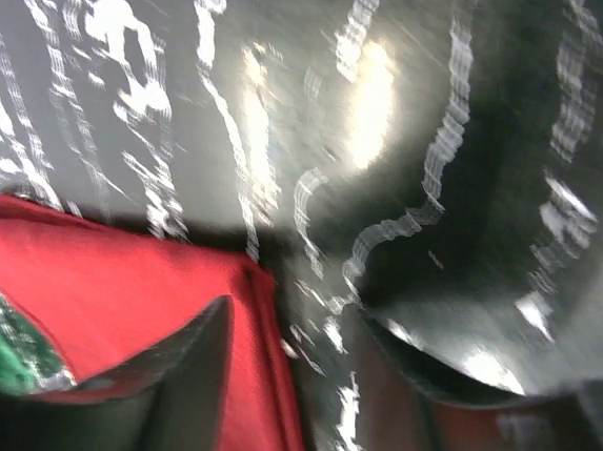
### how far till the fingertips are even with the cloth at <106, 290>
5.3 cm

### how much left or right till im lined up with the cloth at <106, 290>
left: 10.1 cm

